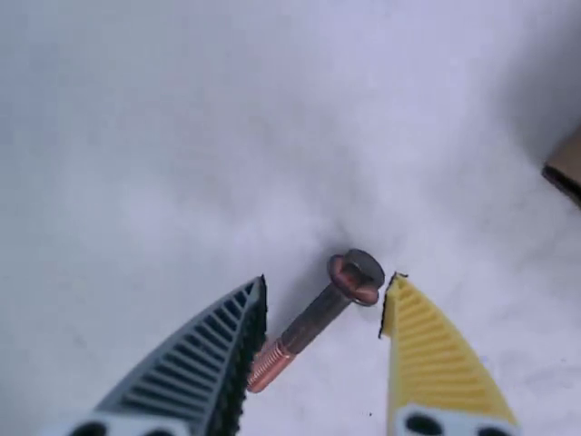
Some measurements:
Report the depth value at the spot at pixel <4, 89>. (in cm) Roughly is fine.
13
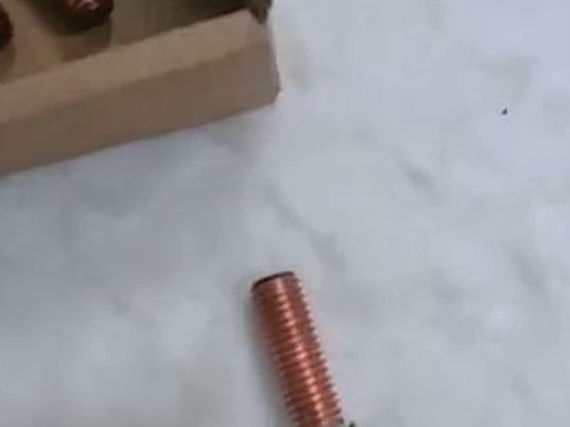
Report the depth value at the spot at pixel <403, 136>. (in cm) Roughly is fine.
16
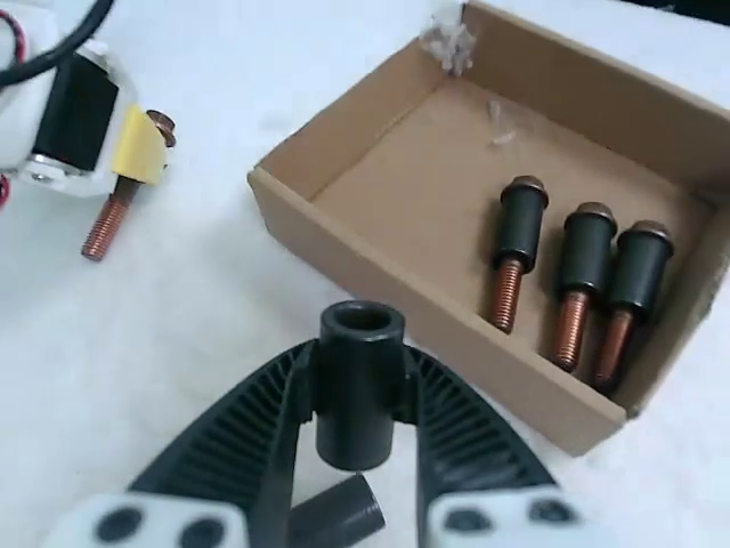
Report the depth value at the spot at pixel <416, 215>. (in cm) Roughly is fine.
22
